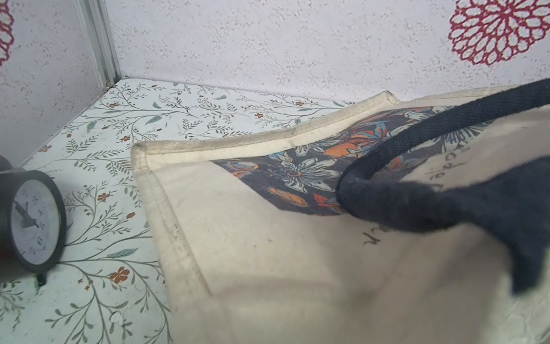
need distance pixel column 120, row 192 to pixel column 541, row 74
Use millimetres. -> Roughly 738 millimetres.
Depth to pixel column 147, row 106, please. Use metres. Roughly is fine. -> 0.46 metres from the camera.
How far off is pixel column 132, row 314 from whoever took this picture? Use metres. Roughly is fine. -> Somewhere near 0.22 metres.
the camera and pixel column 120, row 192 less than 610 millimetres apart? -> yep
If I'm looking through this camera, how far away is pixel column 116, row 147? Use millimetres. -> It's about 372 millimetres away.
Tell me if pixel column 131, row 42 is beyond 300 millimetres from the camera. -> yep
